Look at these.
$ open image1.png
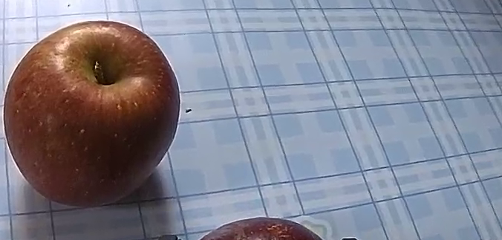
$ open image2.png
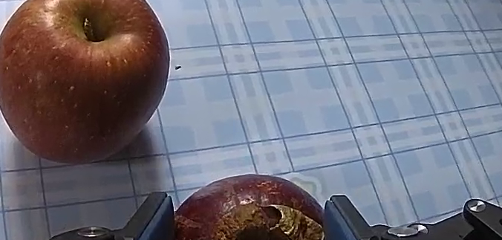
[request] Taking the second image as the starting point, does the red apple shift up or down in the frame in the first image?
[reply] Down
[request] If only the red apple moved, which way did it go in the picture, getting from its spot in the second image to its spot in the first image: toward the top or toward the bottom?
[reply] Toward the bottom
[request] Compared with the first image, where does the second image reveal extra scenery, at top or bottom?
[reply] Bottom
